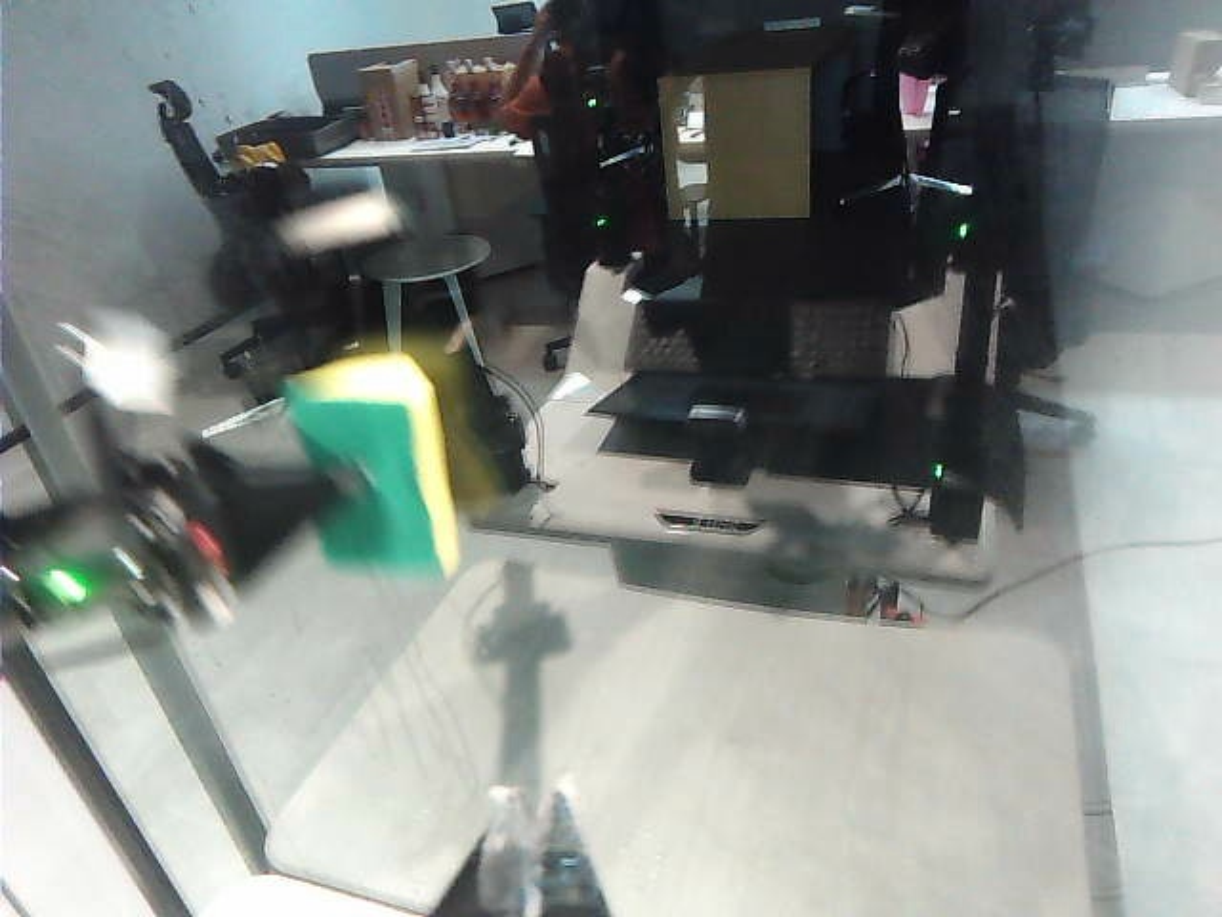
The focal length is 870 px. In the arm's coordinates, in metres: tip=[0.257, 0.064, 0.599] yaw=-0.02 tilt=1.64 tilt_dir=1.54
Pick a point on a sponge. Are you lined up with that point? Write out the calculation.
Sponge: at (382, 461)
Spot straight below the gripper: below the image
Offset right in the image ≈ -0.132 m
Offset up in the image ≈ 0.326 m
Image right, in the arm's axes = (cos(yaw), sin(yaw)) = (cos(-0.02), sin(-0.02)) = (1.000, -0.020)
Image up, in the arm's axes = (-sin(yaw), cos(yaw)) = (0.020, 1.000)
Move = offset right × image right + offset up × image up = -0.132 × (1.000, -0.020) + 0.326 × (0.020, 1.000) = (-0.125, 0.329) m
Goal = tip + move = (0.257, 0.064) + (-0.125, 0.329) = (0.132, 0.393) m
Length of the move = √((-0.125)² + 0.329²) = 0.352 m
Lined up (within 0.02 m)? 0.352 ≥ 0.02, so no
